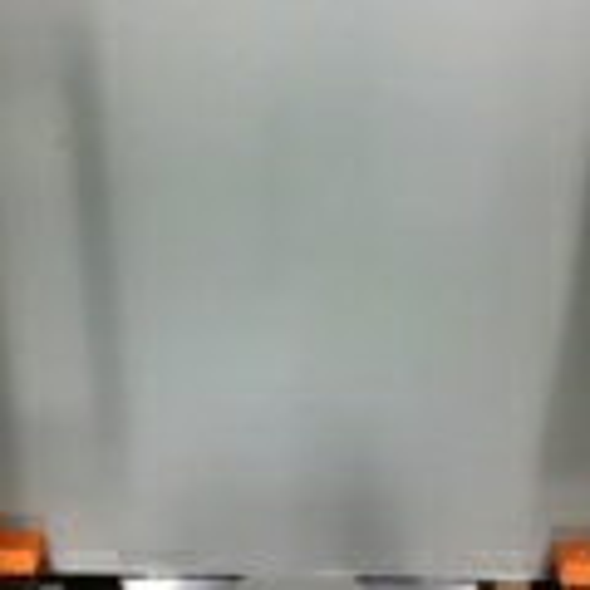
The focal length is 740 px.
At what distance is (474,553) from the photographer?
1.255 feet

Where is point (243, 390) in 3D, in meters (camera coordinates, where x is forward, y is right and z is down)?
(0.350, -0.036, 0.034)

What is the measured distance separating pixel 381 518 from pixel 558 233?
164 millimetres

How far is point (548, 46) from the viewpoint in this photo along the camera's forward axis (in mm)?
295

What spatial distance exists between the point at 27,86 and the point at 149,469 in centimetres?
18.1

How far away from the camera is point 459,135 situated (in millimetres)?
305

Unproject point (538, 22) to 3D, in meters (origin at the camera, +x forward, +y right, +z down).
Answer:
(0.292, 0.085, -0.114)

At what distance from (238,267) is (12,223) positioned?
0.315 feet

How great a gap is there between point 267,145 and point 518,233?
11.3 centimetres

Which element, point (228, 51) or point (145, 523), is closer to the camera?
point (228, 51)

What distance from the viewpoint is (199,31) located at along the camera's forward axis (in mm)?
291

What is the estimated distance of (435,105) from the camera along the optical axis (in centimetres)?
30.1

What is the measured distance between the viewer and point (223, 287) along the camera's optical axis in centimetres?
33.0

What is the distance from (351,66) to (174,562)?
0.842 feet

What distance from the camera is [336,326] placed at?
337mm

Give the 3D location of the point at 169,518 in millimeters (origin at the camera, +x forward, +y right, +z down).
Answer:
(374, -75, 100)

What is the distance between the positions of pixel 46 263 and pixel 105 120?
6.8 centimetres

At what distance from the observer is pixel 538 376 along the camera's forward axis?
0.346 m

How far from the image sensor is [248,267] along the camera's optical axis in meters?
0.327
